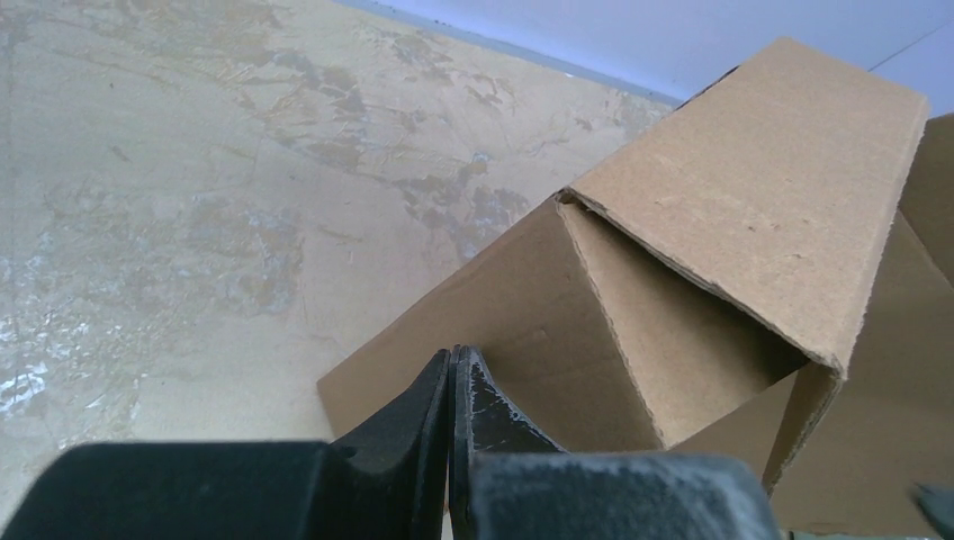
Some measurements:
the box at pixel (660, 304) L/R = right
